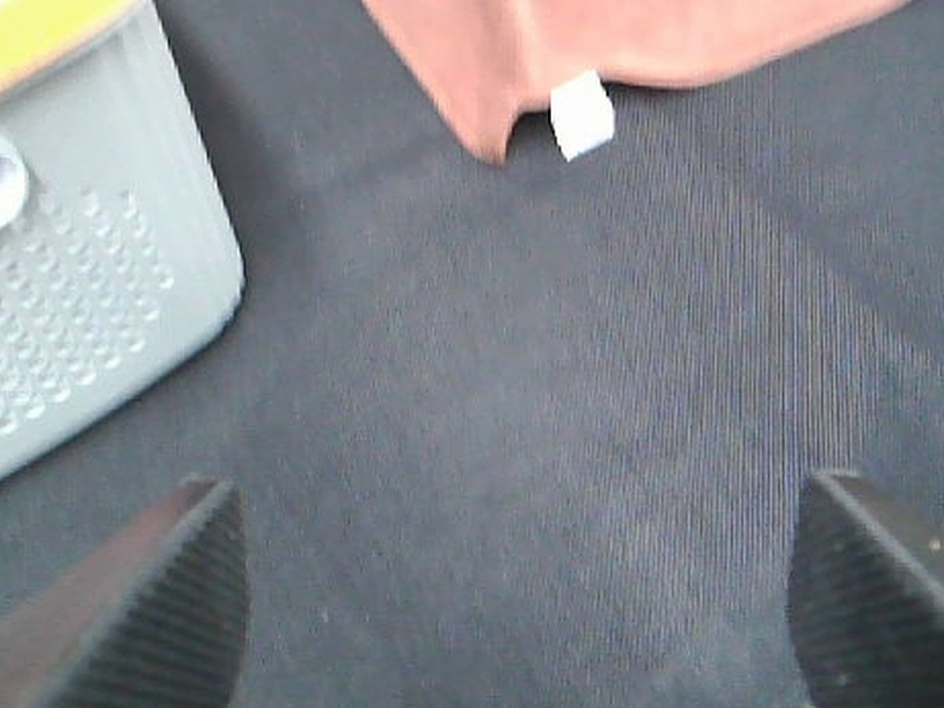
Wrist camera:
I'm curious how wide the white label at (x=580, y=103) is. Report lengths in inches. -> 1.2 inches wide.
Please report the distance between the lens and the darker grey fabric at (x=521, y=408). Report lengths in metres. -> The darker grey fabric at (x=521, y=408) sits about 0.398 metres away.
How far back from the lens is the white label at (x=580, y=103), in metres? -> It's 0.485 metres away.
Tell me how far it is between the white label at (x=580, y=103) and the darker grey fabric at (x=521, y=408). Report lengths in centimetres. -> 16.4 centimetres or so.
